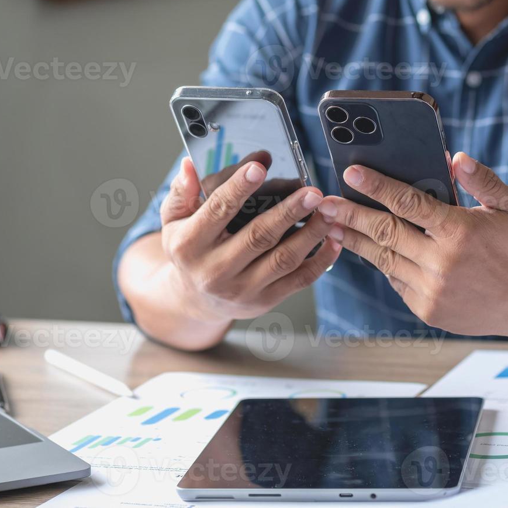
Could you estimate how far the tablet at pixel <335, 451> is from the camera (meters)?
About 0.881m
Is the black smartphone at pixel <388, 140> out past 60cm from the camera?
Yep
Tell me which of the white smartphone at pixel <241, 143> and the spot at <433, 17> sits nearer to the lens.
The white smartphone at pixel <241, 143>
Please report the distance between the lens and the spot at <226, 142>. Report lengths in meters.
About 0.989m
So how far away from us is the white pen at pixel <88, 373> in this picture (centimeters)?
About 109.5cm
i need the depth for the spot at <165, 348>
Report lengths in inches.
About 47.7in
